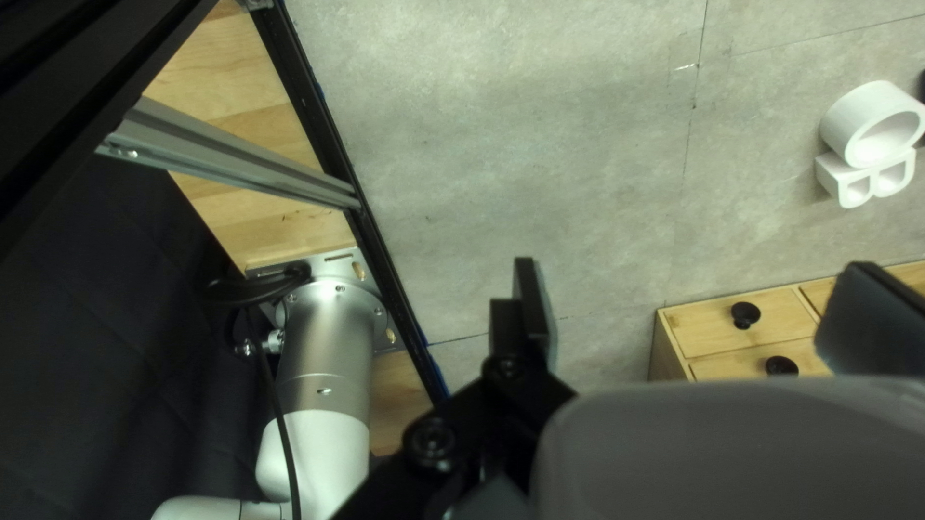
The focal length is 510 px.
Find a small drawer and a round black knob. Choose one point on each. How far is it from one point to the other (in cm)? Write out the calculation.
Small drawer: at (708, 334), depth ~ 59.8 cm
Round black knob: at (746, 313), depth ~ 58.9 cm
Offset in the image plane ~ 4.8 cm
Depth offset = 59.8 - 58.9 = 0.9 cm
Total distance = sqrt(offset in the image plane**2 + depth offset**2) = sqrt(4.8**2 + 0.9**2) = 4.9 cm
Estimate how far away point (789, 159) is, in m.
0.50
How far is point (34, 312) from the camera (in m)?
0.54
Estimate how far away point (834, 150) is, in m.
0.50
